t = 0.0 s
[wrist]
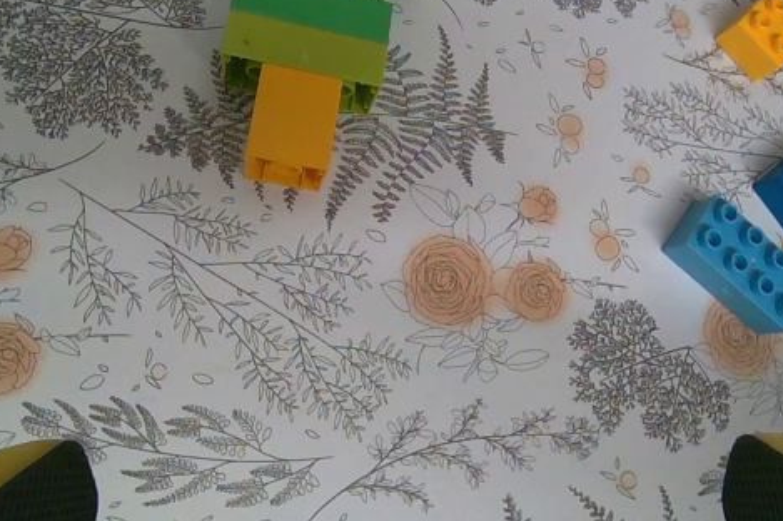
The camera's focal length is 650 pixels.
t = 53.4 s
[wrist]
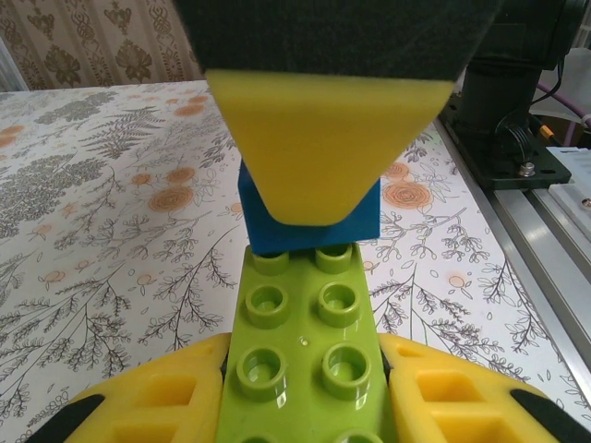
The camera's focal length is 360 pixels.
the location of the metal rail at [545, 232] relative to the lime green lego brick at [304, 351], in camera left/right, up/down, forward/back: 0.172m to the right, 0.019m up and 0.178m forward
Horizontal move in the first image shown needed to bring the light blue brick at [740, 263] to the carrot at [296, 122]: left.
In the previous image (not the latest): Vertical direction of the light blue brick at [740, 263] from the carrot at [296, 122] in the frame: down
